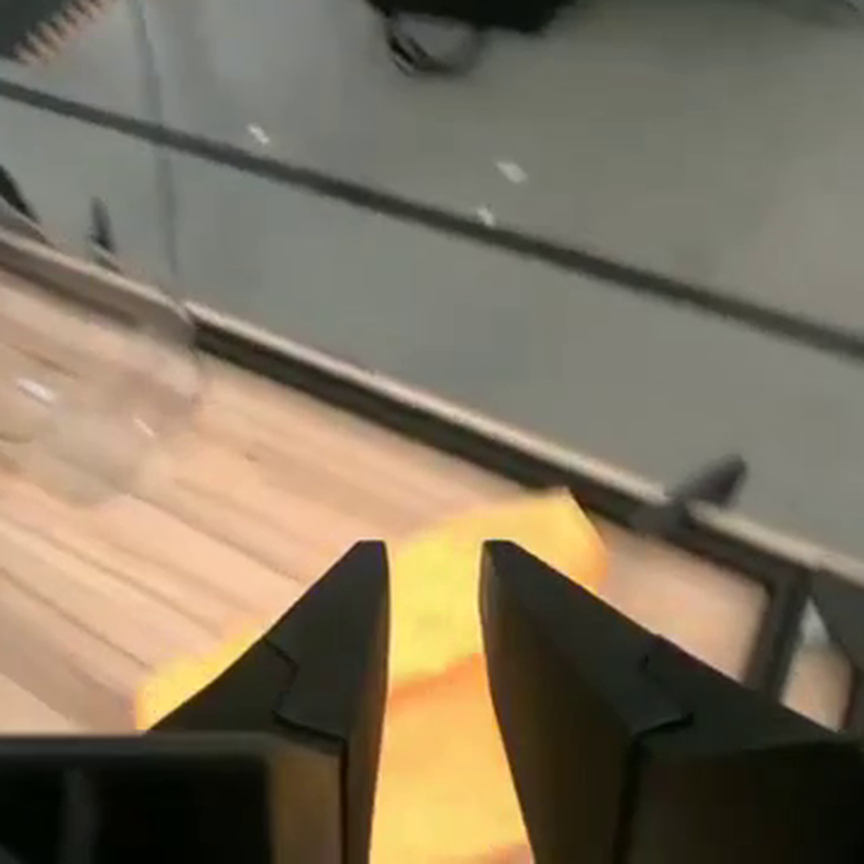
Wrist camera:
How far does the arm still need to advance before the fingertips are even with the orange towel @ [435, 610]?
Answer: 31.0 centimetres
